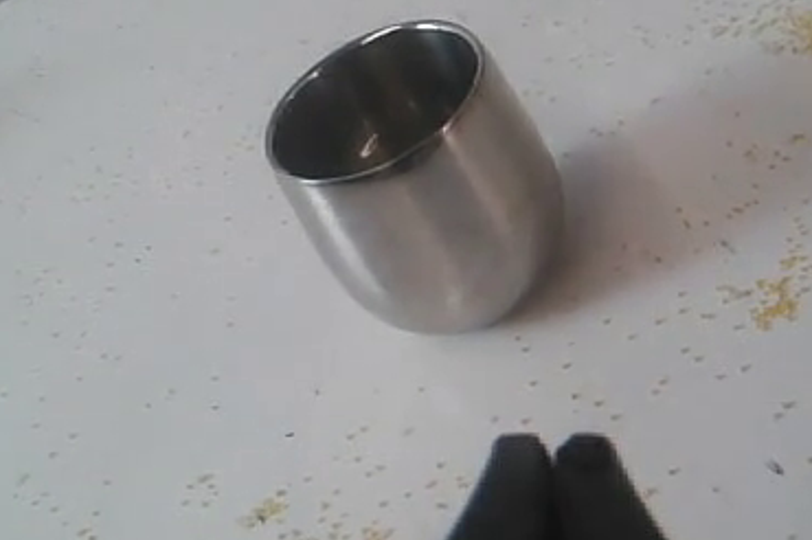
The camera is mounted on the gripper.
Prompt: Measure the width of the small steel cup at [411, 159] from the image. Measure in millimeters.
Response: My estimate is 70 millimeters.

